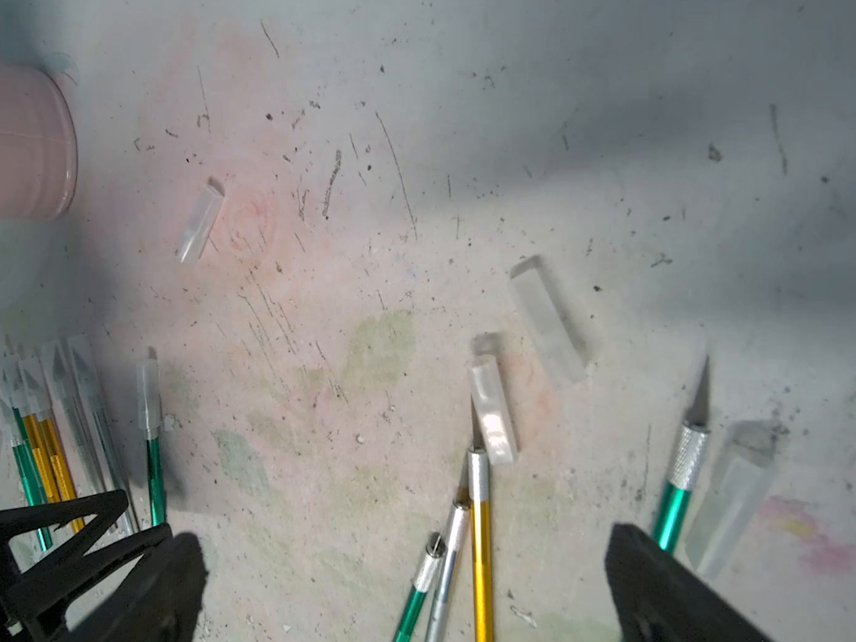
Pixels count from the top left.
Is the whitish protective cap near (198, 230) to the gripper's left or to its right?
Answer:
left
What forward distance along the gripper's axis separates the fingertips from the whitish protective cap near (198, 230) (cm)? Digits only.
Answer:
15.4
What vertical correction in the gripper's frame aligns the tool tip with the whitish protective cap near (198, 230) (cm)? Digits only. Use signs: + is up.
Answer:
2.2
